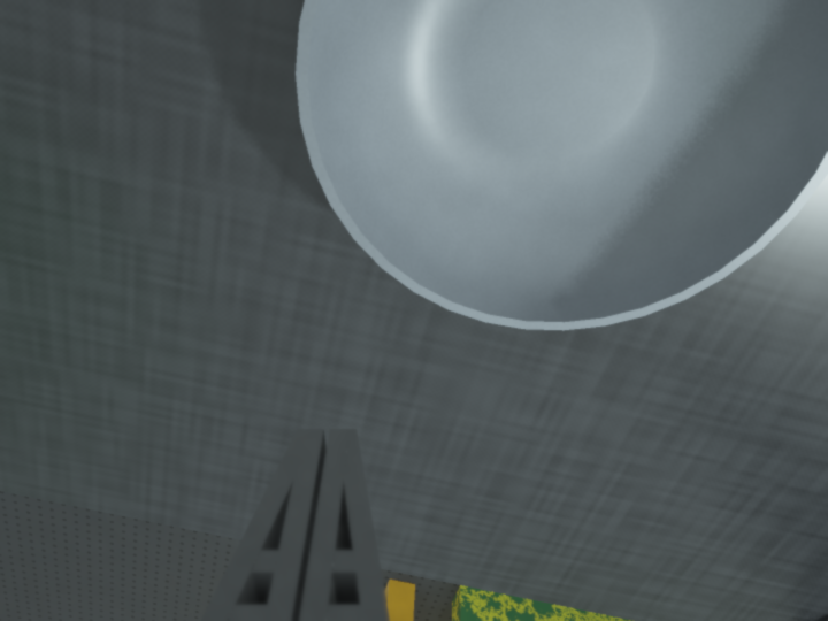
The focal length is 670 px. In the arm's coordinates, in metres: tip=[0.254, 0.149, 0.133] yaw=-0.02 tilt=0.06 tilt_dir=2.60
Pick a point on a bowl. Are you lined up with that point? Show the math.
Bowl: at (564, 144)
Spot straight below the gripper: (393, 167)
Error right in the picture: about 0.052 m
Error up in the picture: about 0.003 m
Picture right, in the arm's axes = (cos(yaw), sin(yaw)) = (cos(-0.02), sin(-0.02)) = (1.000, -0.020)
Picture up, in the arm's axes = (-sin(yaw), cos(yaw)) = (0.020, 1.000)
Move = error right * picture right + error up * picture up = 0.052 * (1.000, -0.020) + 0.003 * (0.020, 1.000) = (0.052, 0.002) m
New position = tip + move = (0.254, 0.149) + (0.052, 0.002) = (0.306, 0.151) m
Length of the move = sqrt(0.052^2 + 0.002^2) = 0.052 m
Lined up (within 0.02 m)? 0.052 >= 0.02, so no
